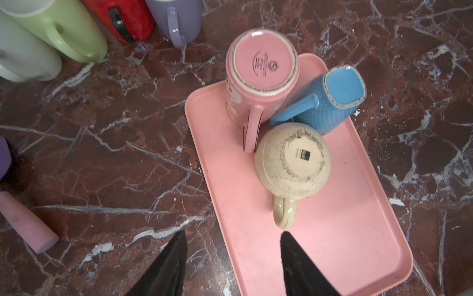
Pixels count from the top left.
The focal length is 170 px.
Input: Pushing the green mug at pixel (59, 21) over toward the pink mug at pixel (261, 65): right or left, camera view?
Output: right
Input: Suppose someone rolled the pink mug at pixel (261, 65) directly at the red mug at pixel (125, 16). Would it head toward the left or right of the photo?
Output: left
Input: If an object sitting exactly at the photo's centre swapped places with the red mug at pixel (125, 16), which way would the red mug at pixel (125, 16) move, left or right?
Output: right
